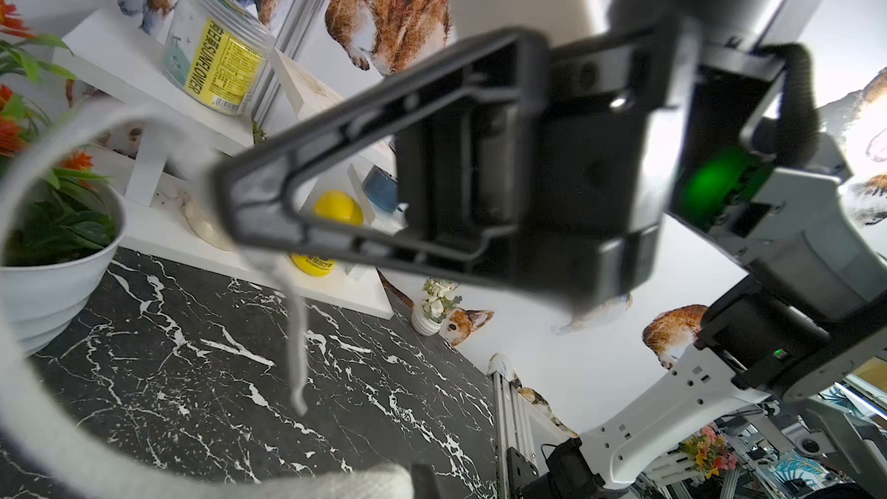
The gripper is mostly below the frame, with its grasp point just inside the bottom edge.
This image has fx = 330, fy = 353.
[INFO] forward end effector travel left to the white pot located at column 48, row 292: 12.0 cm
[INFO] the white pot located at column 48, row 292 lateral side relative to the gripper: left
